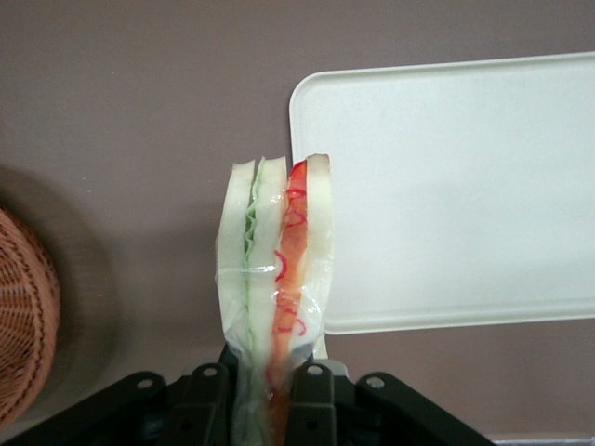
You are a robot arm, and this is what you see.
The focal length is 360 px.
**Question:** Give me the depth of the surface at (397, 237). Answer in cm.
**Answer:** 37.5 cm

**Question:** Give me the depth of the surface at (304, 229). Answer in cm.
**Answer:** 13.9 cm

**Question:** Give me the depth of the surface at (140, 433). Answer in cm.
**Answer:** 10.4 cm

